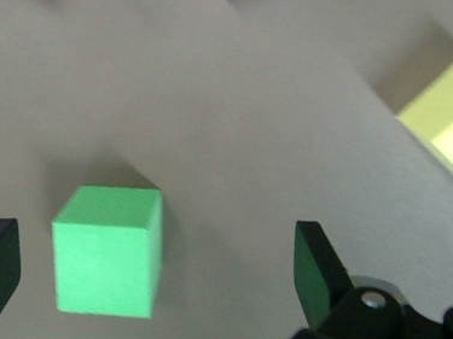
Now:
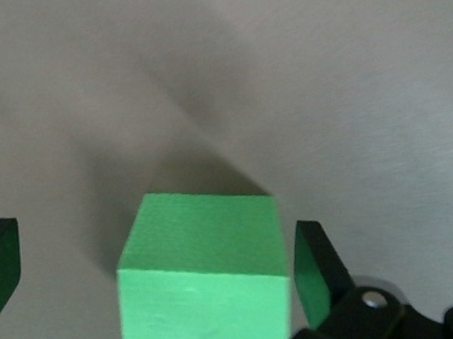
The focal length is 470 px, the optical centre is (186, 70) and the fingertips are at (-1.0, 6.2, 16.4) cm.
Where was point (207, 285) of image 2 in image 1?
[104, 234]
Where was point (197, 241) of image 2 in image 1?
[103, 211]
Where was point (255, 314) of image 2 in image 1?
[129, 251]
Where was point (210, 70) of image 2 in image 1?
[122, 109]
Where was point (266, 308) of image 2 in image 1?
[135, 248]
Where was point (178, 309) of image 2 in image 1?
[87, 248]
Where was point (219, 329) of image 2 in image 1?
[109, 260]
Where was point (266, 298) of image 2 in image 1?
[135, 242]
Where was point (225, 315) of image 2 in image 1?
[113, 252]
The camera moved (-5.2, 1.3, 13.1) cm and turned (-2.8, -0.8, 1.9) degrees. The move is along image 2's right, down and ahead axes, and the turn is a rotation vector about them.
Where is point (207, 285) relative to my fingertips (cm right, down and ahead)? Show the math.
Same point in image 1: (104, 234)
Lens distortion: small
Corrected for the turn = (104, 234) rotated by (2.8, 0.8, -1.9) degrees = (117, 211)
Shift in x = 117 - 207 = -90 px
Pixels from centre = 117 - 186 = -69 px
Depth = (focal length * move right - pixels from centre * move ahead) / shift = (470 * (-5.2) - (-69) * 13.1) / (-90) = (-2444 - (-903.9)) / (-90) = -1540.1 / (-90) = 17.1 cm
Right of the camera = (x - centre x) * depth / focal length = (207 - 186) * 17.1 / 470 = 0.8 cm
Down from the camera = (y - centre y) * depth / focal length = (285 - 70) * 17.1 / 470 = 7.8 cm
From the fingertips = (right, down, depth) - fingertips = (0.8, 7.8, 17.1) - (-1.0, 6.2, 16.4) = (1.8, 1.6, 0.7) cm
If I closed now, would that point be between the fingertips? maybe
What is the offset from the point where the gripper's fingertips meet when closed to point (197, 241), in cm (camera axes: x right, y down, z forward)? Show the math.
Same point in image 1: (103, 211)
Lens distortion: small
Corrected for the turn = (103, 211) rotated by (2.8, 0.8, -1.9) degrees = (115, 189)
Shift in x = 115 - 197 = -82 px
Pixels from centre = 115 - 186 = -71 px
Depth = (focal length * move right - pixels from centre * move ahead) / shift = (470 * (-5.2) - (-71) * 13.1) / (-82) = (-2444 - (-930.1)) / (-82) = -1513.9 / (-82) = 18.5 cm
Right of the camera = (x - centre x) * depth / focal length = (197 - 186) * 18.5 / 470 = 0.4 cm
Down from the camera = (y - centre y) * depth / focal length = (241 - 70) * 18.5 / 470 = 6.7 cm
From the fingertips = (right, down, depth) - fingertips = (0.4, 6.7, 18.5) - (-1.0, 6.2, 16.4) = (1.4, 0.5, 2.1) cm
If I closed now, would that point be between the fingertips? no
